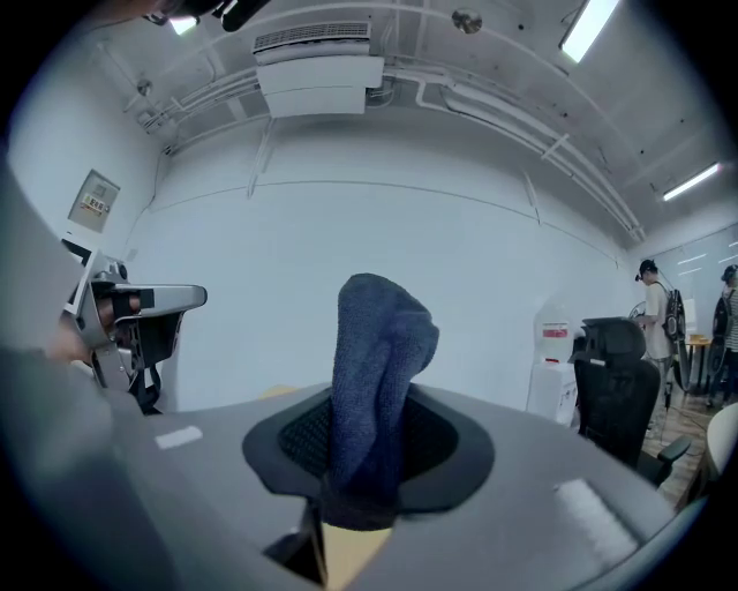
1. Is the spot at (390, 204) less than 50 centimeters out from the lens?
No.
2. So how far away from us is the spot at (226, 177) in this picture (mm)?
Roughly 1150 millimeters from the viewpoint.
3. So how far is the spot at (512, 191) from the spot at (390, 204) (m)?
1.322 meters
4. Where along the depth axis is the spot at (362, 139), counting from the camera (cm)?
I'd say 127.7 centimeters.
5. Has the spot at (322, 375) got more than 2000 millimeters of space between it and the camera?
No.
